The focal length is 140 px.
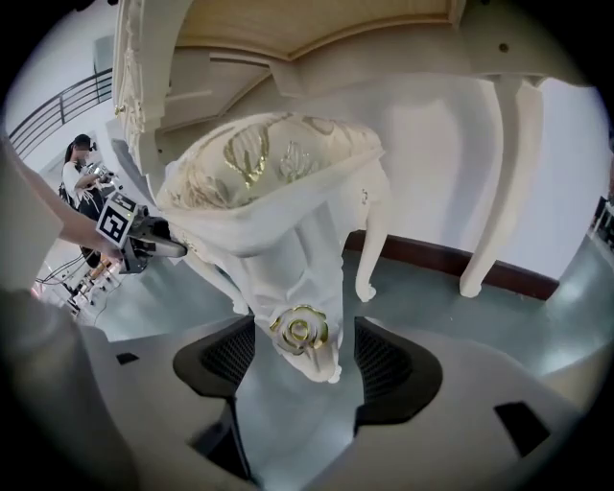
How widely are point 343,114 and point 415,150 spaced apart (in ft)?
0.685

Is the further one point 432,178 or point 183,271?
point 183,271

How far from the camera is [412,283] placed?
38.6cm

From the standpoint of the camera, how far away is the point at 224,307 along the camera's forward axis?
0.488m

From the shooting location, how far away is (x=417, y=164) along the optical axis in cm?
28.4

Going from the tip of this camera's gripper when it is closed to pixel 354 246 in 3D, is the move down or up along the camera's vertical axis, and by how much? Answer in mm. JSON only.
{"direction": "up", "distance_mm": 46}

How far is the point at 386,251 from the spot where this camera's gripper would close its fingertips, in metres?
0.479

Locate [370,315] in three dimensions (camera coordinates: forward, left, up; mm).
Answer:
(356, -181, -191)

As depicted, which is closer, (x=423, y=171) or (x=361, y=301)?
(x=423, y=171)

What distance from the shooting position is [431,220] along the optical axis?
0.336 meters

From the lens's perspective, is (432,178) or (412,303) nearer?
(432,178)

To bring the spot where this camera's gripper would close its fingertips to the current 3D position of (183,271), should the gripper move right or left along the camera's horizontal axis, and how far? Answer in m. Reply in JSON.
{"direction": "left", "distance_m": 0.762}

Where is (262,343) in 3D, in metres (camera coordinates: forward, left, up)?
(0.383, 0.127, -0.299)

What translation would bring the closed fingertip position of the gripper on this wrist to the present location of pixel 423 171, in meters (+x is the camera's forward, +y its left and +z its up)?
(0.177, -0.308, 0.240)

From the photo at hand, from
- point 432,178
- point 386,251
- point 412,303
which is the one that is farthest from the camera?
point 386,251

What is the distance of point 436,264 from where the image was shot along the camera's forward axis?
378mm

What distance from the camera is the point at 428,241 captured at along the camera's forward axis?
373 millimetres

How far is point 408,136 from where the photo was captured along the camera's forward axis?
0.259 meters

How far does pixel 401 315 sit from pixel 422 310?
2.55 inches

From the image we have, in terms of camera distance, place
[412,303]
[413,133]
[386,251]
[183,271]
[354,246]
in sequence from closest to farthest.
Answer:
[413,133] < [412,303] < [386,251] < [354,246] < [183,271]

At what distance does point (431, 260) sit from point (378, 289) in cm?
20.5

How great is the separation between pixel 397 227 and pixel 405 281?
6.79 inches

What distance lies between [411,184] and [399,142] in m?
0.114

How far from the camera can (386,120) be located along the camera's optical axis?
0.264m

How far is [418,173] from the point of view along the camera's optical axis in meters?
0.295

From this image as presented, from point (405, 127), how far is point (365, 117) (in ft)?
0.341

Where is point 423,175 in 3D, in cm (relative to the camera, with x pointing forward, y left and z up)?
(29.1, -30.5, 17.7)
